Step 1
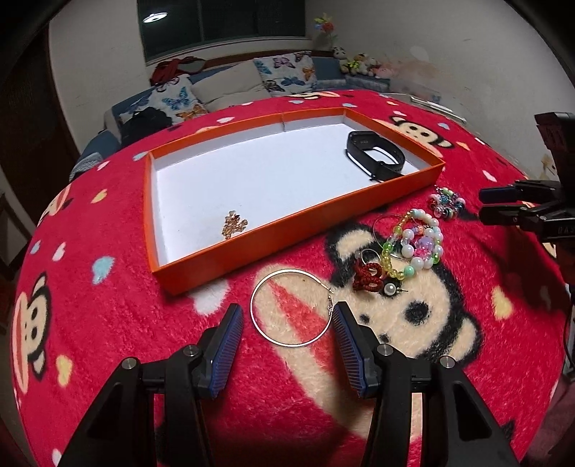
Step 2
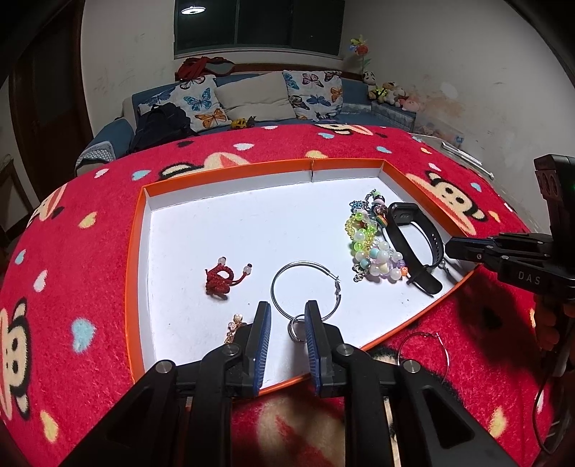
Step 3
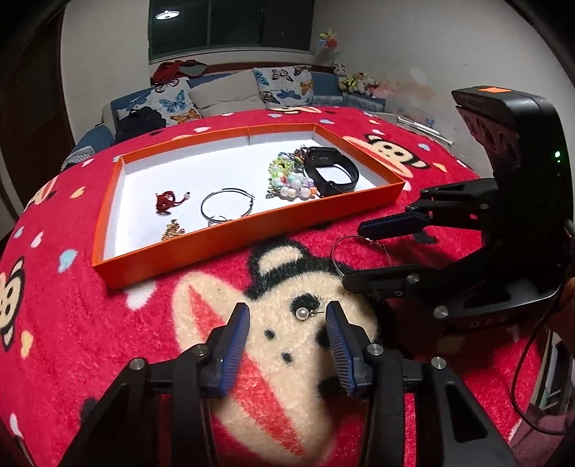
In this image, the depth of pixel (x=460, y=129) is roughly 49 inches.
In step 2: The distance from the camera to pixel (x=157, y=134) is 39 inches.
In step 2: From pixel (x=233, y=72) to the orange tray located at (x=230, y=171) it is 76 inches.
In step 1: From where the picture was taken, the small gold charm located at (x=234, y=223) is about 7 inches away.
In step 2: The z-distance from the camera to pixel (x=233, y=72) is 55 inches.
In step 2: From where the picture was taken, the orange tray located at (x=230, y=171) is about 8 inches away.
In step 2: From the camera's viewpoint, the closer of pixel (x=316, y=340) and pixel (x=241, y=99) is pixel (x=316, y=340).
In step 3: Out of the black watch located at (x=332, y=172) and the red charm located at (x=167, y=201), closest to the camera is the red charm.
